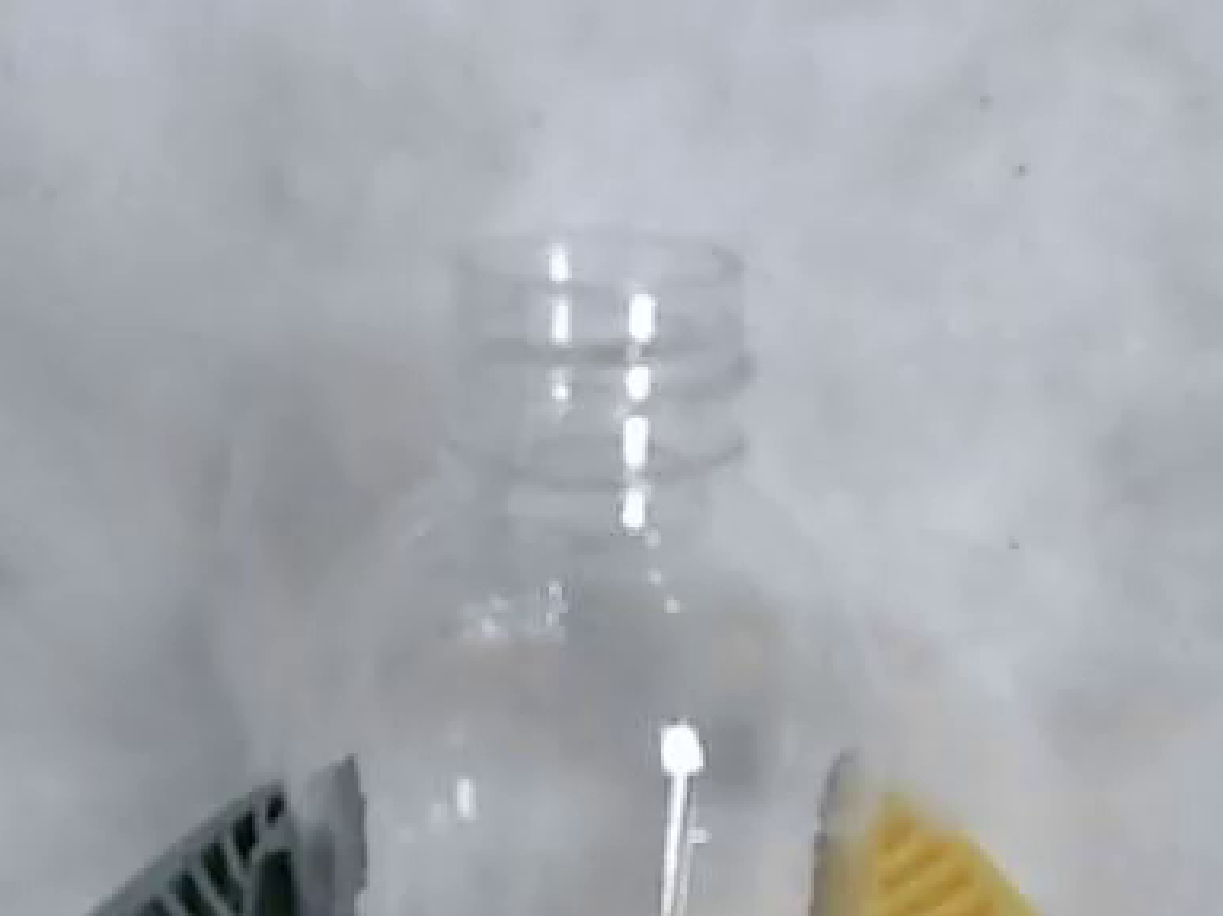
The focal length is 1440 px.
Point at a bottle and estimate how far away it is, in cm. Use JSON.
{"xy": [589, 681], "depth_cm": 13.2}
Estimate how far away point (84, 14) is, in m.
0.108
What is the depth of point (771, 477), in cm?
12.7
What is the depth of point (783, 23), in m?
0.109
